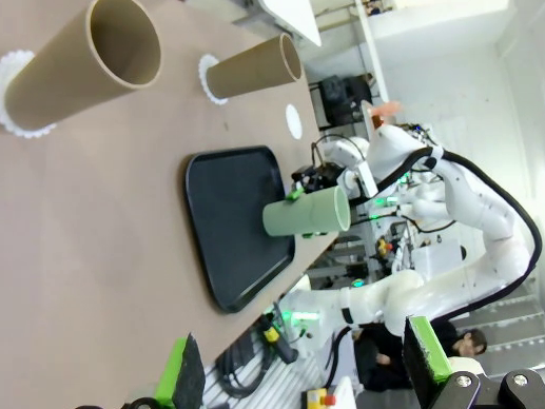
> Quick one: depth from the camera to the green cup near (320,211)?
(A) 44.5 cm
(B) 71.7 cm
B
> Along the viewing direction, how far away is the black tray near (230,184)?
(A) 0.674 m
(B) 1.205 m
A
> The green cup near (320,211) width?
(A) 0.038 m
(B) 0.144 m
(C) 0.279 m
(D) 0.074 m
D
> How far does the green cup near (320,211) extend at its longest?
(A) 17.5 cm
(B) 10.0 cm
A
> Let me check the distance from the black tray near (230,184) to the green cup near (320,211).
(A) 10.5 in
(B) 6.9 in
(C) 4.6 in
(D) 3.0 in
B
